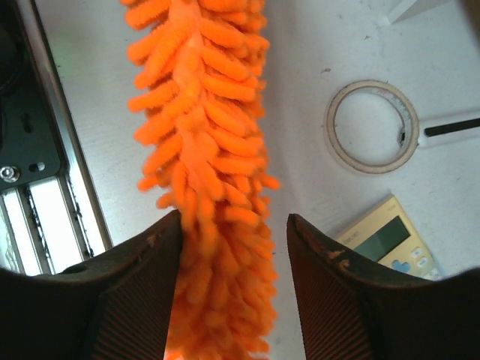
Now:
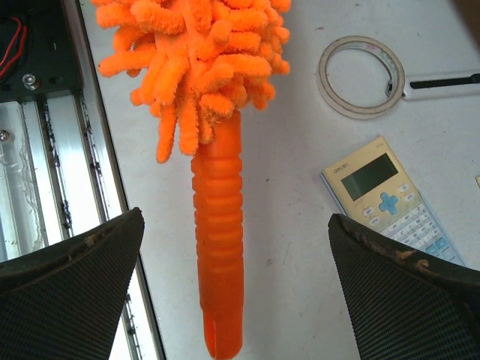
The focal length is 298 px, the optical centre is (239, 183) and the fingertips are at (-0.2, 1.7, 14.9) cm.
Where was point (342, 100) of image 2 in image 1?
[351, 158]
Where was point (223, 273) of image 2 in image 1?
out of view
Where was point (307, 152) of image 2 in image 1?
[315, 219]
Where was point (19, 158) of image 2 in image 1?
[5, 260]
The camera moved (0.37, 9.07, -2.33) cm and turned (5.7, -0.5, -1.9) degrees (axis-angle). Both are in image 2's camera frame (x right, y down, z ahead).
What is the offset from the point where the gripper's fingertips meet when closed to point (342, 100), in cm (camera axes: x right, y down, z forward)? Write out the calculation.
Same point in image 1: (351, 158)
Lens distortion: small
Without the rotation = (351, 158) rotated by (-5.7, 0.5, 1.9) degrees = (354, 191)
Parallax in y = 191 - 100 = 91 px
Pixels from centre = 191 - 183 = 8 px
Depth = (focal length · move down - pixels from centre · move ahead) / parallax = (298 · 9.07 - 8 · (-2.33)) / 91 = (2702.86 - (-18.64)) / 91 = 2721.5 / 91 = 29.9 cm
Right of the camera = (x - centre x) · depth / focal length = (342 - 239) · 29.9 / 298 = 10.3 cm
Down from the camera = (y - centre y) · depth / focal length = (100 - 183) · 29.9 / 298 = -8.3 cm
Offset = (right, down, depth) - fingertips = (10.3, -8.3, 29.9) - (-0.2, 1.7, 14.9) = (10.5, -10.0, 15.0) cm
Between the fingers? no
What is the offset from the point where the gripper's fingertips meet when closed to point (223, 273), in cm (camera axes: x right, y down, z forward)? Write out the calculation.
Same point in image 1: out of view, so can't triangulate
Depth by eye ≈ 14.0 cm
Right of the camera = (x - centre x) · depth / focal length = (223 - 239) · 14.0 / 298 = -0.8 cm
Down from the camera = (y - centre y) · depth / focal length = (273 - 183) · 14.0 / 298 = 4.2 cm
Offset = (right, down, depth) - fingertips = (-0.8, 4.2, 14.0) - (-0.2, 1.7, 14.9) = (-0.6, 2.5, -0.9) cm
Between the fingers? maybe
